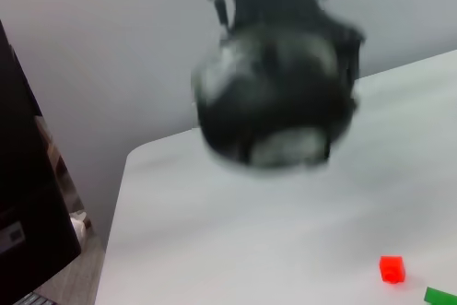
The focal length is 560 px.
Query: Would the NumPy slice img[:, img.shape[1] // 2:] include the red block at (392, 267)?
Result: yes
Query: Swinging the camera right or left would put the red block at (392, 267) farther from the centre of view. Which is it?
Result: left
